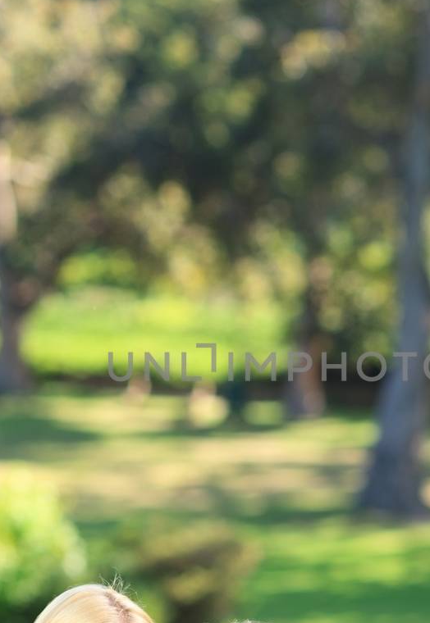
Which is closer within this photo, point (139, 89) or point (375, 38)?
point (375, 38)

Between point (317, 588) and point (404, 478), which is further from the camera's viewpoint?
point (404, 478)

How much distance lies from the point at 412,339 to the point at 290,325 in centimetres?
1078

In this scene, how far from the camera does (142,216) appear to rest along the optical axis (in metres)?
29.3

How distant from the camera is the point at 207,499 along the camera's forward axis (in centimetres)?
2407

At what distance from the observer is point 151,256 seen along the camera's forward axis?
2979 cm

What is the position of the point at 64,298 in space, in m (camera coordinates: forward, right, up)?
(38.90, -3.94, 0.33)

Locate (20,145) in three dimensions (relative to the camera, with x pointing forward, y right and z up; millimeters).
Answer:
(31784, -4148, 3539)

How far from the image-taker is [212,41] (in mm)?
26725

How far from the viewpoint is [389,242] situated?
2944 cm

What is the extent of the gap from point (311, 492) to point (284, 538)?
2903mm

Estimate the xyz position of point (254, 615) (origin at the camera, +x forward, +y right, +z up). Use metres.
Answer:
(16.76, 0.45, -3.49)

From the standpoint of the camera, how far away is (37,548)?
39.6ft

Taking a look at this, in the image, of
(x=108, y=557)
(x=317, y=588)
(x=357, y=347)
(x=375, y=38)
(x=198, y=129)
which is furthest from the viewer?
(x=357, y=347)

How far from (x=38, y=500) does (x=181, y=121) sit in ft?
47.9

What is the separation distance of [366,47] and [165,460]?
31.0ft

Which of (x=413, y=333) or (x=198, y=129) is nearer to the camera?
(x=413, y=333)

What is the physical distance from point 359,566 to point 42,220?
568 inches

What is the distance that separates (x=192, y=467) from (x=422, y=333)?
6890 mm

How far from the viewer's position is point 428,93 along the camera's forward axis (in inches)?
825

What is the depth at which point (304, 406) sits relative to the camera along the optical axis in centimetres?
3063

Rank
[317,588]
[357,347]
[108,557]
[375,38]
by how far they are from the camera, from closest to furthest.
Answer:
[108,557], [317,588], [375,38], [357,347]

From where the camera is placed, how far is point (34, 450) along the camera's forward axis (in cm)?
2843
